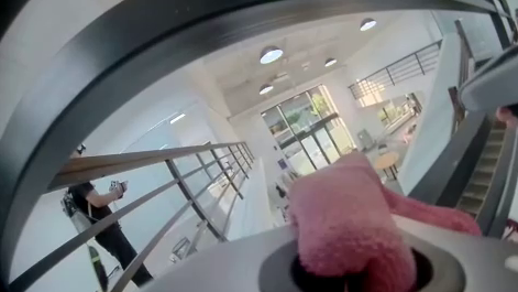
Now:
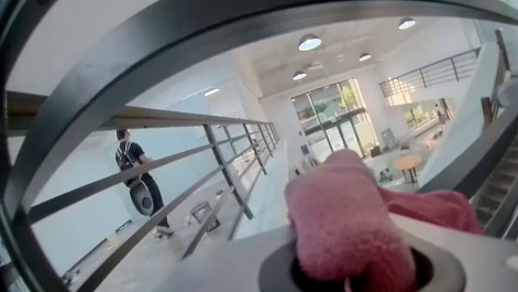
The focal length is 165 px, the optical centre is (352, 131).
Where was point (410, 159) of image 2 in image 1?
[389, 156]
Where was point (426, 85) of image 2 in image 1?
[394, 82]
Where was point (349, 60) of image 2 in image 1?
[315, 67]
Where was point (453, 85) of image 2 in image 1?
[420, 79]
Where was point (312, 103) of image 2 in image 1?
[284, 115]
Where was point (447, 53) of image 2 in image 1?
[410, 49]
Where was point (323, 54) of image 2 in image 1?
[288, 64]
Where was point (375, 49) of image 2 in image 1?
[340, 53]
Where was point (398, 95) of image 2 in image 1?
[368, 95]
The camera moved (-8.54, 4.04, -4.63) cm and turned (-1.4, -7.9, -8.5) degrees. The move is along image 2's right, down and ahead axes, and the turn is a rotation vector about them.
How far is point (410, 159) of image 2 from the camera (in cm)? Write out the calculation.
Same point in image 1: (389, 156)
Lens distortion: small
With the camera's turn undone = (389, 156) rotated by (1.4, 7.9, 8.5) degrees = (409, 160)
Shift in x = 409 - 410 = -1 px, too small to triangulate
Depth by eye ≈ 586.9 cm
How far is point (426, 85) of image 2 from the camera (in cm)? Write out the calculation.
Same point in image 1: (394, 82)
Lens distortion: small
With the camera's turn undone = (394, 82) rotated by (1.4, 7.9, 8.5) degrees = (427, 84)
Shift in x = 427 - 426 = 1 px, too small to triangulate
Depth by eye ≈ 575.9 cm
